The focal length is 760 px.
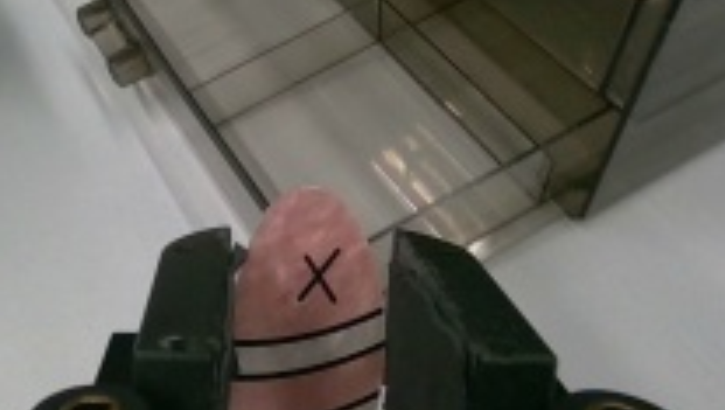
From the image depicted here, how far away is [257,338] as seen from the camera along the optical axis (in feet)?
0.299

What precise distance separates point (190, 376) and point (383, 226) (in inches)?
5.37

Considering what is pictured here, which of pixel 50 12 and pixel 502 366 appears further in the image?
pixel 50 12

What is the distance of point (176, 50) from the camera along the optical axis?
242 mm

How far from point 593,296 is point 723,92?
0.056 meters

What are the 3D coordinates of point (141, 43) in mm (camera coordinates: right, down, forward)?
(-63, -46, 213)

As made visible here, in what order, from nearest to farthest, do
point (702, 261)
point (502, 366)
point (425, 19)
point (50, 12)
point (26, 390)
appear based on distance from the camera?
1. point (502, 366)
2. point (26, 390)
3. point (702, 261)
4. point (425, 19)
5. point (50, 12)

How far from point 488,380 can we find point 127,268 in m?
0.143

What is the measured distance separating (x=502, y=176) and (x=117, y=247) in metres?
0.100

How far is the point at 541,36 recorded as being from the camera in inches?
7.37

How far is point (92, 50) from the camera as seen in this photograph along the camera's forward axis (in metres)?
0.243

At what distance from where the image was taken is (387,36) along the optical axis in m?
0.239

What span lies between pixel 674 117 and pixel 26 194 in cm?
16.9

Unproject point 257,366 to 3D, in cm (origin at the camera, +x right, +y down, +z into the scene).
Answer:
(-1.3, 2.0, 9.1)

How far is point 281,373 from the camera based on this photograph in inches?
3.60

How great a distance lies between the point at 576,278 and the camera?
0.639 ft

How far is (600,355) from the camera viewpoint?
0.183 meters

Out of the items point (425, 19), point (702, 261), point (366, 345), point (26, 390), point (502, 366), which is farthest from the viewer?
point (425, 19)

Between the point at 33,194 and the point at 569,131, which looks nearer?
the point at 569,131

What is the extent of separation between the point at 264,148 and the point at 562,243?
0.083 meters

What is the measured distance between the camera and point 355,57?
0.238 meters

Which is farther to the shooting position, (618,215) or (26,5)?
(26,5)

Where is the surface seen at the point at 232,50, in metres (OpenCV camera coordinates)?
(-0.042, -0.049, 0.241)
